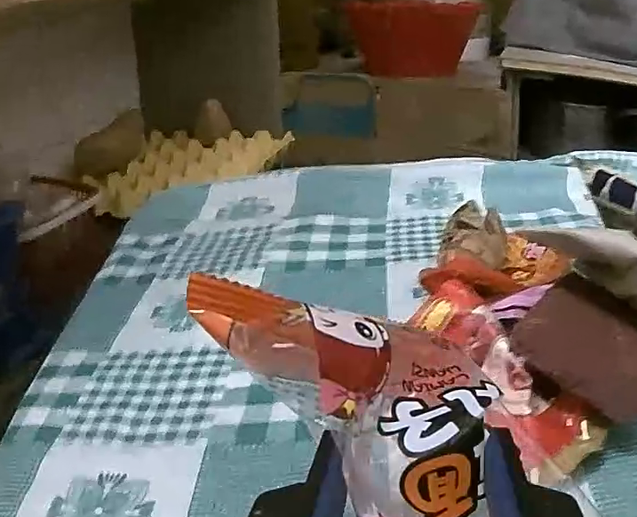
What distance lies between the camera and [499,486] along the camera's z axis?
91mm

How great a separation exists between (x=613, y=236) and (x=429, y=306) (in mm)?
85

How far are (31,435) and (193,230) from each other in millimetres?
228

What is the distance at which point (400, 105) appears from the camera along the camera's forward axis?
0.799 metres

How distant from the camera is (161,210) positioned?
0.478 m

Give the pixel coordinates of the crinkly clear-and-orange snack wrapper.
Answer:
[406, 441]

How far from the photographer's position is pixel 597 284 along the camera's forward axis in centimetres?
23.7

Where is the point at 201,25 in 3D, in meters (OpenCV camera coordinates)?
(-0.199, -0.374, 0.818)

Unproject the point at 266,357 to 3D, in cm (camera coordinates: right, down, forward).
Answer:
(-1.2, 2.1, 11.9)

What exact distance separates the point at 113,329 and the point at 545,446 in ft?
0.830

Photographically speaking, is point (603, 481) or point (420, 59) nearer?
point (603, 481)

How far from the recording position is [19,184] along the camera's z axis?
19.98 inches

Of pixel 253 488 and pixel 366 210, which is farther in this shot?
pixel 366 210

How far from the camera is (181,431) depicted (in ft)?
0.784

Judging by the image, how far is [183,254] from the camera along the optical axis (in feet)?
1.313

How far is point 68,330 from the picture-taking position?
324 mm

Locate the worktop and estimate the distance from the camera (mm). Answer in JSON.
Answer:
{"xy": [122, 423], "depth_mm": 246}

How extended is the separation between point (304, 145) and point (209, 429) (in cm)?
68.6

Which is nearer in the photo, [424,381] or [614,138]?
[424,381]
